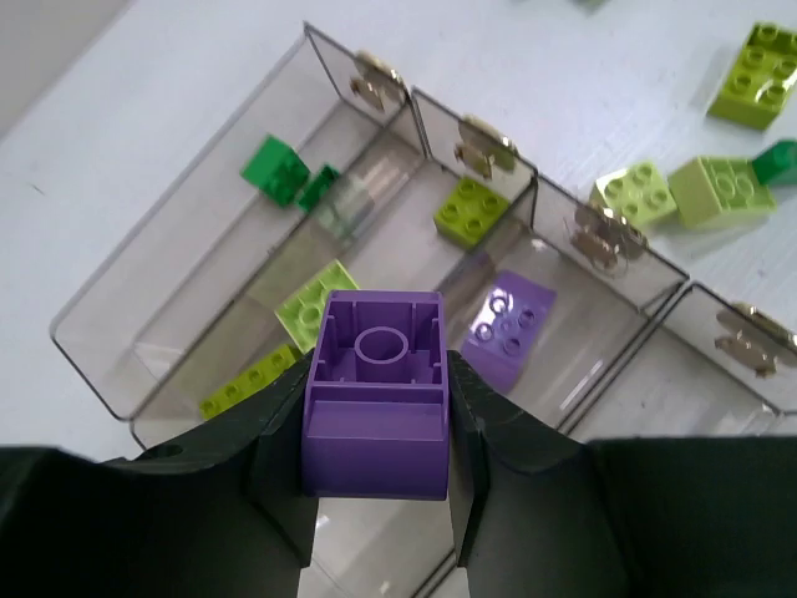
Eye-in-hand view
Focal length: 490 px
To help a person at the camera spot the purple lego at (375, 426), should I tell them it's right or left of the paler small block at (717, 192)? Answer: left
With view-space z negative in front of the camera, would the purple lego at (375, 426) or the paler small block at (717, 192) have a z of smaller magnitude? Answer the purple lego at (375, 426) or the paler small block at (717, 192). Answer: the purple lego
If you listed the objects in the order a Hebrew reader scans a line, which comes last, the purple lego at (375, 426) or the paler small block at (717, 192)? Answer: the purple lego
First claim: the purple lego at (375, 426) is nearer the camera than the paler small block at (717, 192). Second claim: the paler small block at (717, 192) is nearer the camera than the purple lego at (375, 426). Which is false, the second claim or the first claim? Answer: the second claim
If a gradient fades the image to black at its top edge, which of the purple lego at (375, 426) or the paler small block at (717, 192) would be dimmed more? Answer: the paler small block
